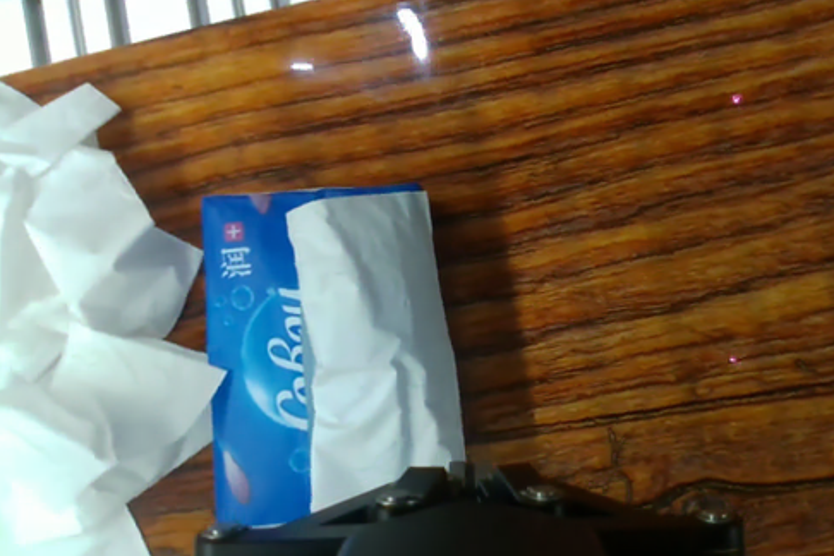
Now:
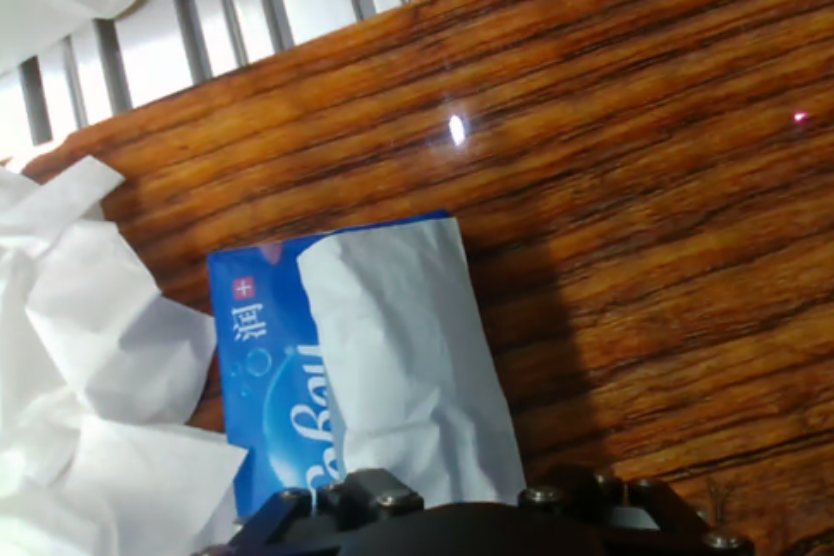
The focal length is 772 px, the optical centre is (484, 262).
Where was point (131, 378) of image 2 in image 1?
[120, 296]
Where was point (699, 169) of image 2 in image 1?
[639, 167]
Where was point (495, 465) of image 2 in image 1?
[439, 405]
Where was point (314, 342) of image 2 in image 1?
[295, 287]
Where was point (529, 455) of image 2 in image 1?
[466, 395]
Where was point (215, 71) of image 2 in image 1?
[212, 16]
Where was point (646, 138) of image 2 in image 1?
[598, 134]
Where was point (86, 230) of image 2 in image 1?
[85, 157]
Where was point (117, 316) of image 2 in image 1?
[113, 241]
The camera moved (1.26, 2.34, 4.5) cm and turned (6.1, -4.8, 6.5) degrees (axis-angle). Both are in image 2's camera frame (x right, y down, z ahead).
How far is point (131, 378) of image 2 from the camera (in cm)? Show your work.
Match in image 1: (120, 296)
Lens distortion: small
With the camera's turn undone = (120, 296) rotated by (-6.1, 4.8, -6.5) degrees = (203, 413)
Disparity in x = 203 - 131 = 72 px
Pixels from centre = 203 - 484 = -281 px
Depth = (focal length * move right - pixels from centre * move ahead) / disparity = (772 * 1.26 - (-281) * 4.5) / 72 = (972.72 - (-1264.5)) / 72 = 2237.22 / 72 = 31.1 cm
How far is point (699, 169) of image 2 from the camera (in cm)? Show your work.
Match in image 1: (639, 167)
Lens distortion: small
With the camera's turn undone = (639, 167) rotated by (-6.1, 4.8, -6.5) degrees = (699, 228)
Disparity in y = 228 - 169 = 59 px
Pixels from centre = 228 - 262 = -34 px
Depth = (focal length * move down - pixels from centre * move ahead) / disparity = (772 * 2.34 - (-34) * 4.5) / 59 = (1806.48 - (-153)) / 59 = 1959.48 / 59 = 33.2 cm
